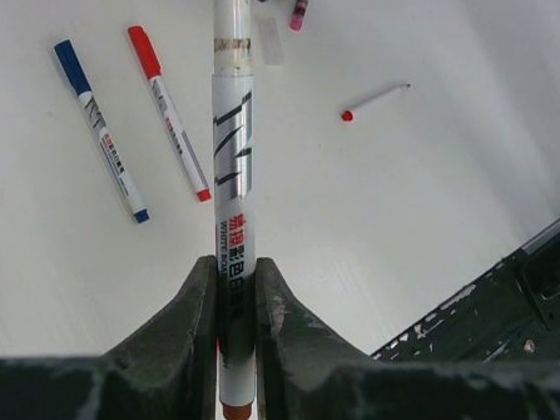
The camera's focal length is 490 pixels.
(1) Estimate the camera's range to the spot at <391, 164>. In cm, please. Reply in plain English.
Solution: Seen from the camera, the spot at <391, 164> lies at a depth of 44.7 cm.
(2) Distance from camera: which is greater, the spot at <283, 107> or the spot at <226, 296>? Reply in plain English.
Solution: Of the two, the spot at <283, 107> and the spot at <226, 296>, the farther is the spot at <283, 107>.
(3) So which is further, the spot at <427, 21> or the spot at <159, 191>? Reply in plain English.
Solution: Comparing the spot at <427, 21> with the spot at <159, 191>, the object at greater depth is the spot at <427, 21>.
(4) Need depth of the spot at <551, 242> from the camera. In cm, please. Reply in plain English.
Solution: The estimated depth of the spot at <551, 242> from the camera is 50.8 cm.
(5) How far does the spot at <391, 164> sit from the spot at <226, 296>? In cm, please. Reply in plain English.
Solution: distance from the spot at <226, 296> to the spot at <391, 164> is roughly 34.9 cm
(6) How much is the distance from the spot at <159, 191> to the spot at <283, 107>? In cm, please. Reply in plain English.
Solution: The spot at <159, 191> and the spot at <283, 107> sit about 13.0 cm from each other.
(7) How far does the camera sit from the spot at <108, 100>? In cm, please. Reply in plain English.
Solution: Looking through the camera, the spot at <108, 100> is about 34.5 cm away.
